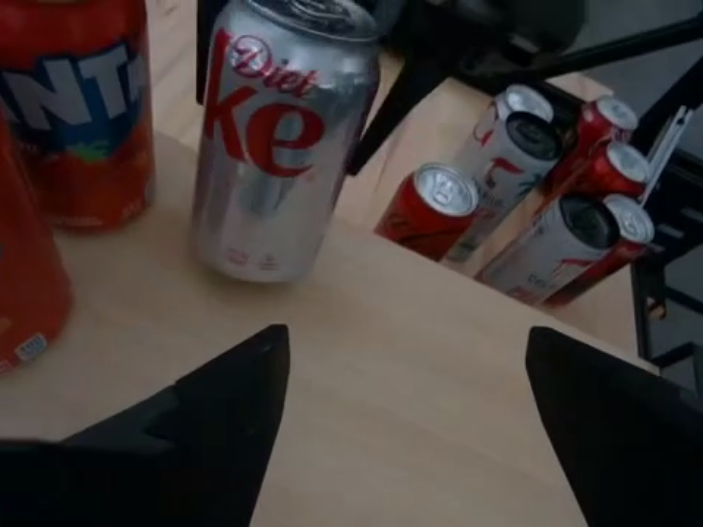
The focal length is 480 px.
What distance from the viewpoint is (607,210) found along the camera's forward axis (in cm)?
36.4

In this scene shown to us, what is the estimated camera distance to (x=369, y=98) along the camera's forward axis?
174 millimetres

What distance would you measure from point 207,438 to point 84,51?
0.15 m

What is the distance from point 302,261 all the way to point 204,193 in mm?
54

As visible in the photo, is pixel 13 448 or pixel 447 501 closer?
pixel 13 448

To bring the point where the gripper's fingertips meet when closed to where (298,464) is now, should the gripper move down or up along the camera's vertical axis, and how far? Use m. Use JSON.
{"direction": "down", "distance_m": 0.069}

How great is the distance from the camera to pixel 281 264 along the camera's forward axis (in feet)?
0.72

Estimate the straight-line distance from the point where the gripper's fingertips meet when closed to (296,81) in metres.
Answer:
0.10

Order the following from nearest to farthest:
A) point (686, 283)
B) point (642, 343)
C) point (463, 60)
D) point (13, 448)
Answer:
1. point (13, 448)
2. point (463, 60)
3. point (642, 343)
4. point (686, 283)

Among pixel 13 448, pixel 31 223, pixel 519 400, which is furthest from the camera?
pixel 519 400

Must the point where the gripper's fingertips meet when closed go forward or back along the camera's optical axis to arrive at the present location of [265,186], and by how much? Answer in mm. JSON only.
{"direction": "forward", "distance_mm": 72}

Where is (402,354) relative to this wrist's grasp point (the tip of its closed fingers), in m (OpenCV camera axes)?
(0.013, 0.029, 0.146)

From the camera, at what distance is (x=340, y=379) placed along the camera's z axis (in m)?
0.24

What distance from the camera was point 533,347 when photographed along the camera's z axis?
0.10 metres

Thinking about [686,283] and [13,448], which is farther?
[686,283]

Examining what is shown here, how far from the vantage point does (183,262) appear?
0.24 meters

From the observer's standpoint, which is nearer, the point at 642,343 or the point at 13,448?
the point at 13,448

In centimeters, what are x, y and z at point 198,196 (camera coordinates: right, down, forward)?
(-6.5, -2.8, 20.3)

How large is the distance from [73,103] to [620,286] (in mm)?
573

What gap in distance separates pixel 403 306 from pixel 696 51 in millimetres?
594

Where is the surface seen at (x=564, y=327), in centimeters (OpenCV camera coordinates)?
(13.8, 4.1, 30.0)

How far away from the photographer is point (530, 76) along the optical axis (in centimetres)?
65.0

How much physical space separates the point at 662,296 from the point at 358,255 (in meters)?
2.00

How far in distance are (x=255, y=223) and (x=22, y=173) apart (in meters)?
0.08

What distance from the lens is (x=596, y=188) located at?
472 mm

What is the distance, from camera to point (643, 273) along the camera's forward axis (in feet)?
1.89

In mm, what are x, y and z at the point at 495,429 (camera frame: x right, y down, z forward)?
(77, 89, 248)
